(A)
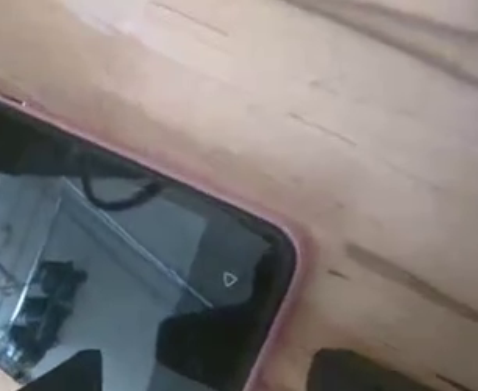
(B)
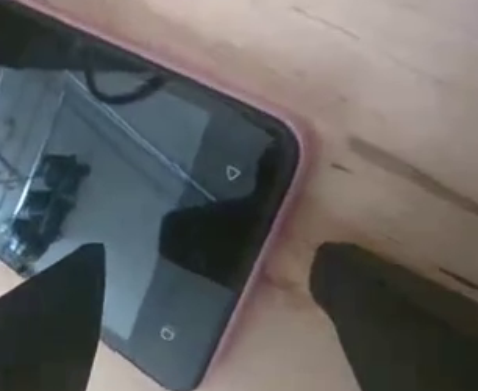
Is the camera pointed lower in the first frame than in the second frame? no
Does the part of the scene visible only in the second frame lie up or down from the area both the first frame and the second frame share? down
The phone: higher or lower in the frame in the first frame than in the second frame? lower
